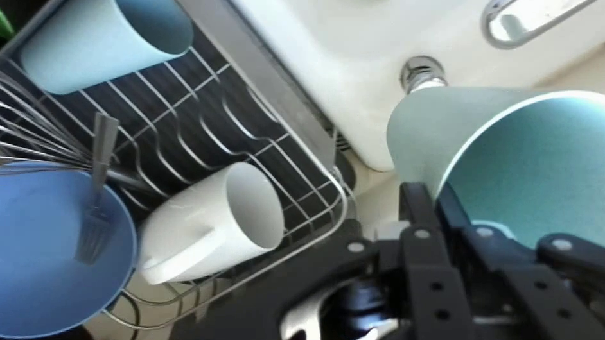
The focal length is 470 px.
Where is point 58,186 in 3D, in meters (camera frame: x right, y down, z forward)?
(-0.245, 0.016, 0.498)

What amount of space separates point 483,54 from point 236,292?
15.36 inches

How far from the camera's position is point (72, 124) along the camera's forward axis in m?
0.513

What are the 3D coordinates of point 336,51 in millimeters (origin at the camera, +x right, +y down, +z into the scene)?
(35, -123, 484)

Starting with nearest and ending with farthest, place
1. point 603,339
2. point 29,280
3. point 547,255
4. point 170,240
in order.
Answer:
point 603,339 → point 547,255 → point 170,240 → point 29,280

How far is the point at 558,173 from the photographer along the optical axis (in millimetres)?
190

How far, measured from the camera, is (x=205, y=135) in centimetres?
49.2

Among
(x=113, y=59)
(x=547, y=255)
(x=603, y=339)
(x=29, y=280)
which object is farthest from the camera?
(x=29, y=280)

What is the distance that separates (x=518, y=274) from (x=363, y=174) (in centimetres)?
46.3

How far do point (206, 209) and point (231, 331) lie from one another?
358mm

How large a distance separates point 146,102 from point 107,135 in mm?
83

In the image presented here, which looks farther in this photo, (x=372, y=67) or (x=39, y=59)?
(x=372, y=67)

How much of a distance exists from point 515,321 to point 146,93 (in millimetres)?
459

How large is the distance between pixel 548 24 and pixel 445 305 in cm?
44.4

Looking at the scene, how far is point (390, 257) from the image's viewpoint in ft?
0.410

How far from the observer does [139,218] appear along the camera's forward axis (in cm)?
52.6

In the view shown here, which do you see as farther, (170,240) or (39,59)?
(170,240)

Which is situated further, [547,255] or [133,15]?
[133,15]

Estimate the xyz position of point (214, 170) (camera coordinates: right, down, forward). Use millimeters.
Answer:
(-91, 0, 501)

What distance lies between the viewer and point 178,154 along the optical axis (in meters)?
0.498

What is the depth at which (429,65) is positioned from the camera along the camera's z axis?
0.459 m

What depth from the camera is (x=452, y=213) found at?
14.2 centimetres

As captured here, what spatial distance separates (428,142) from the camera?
17.7 cm
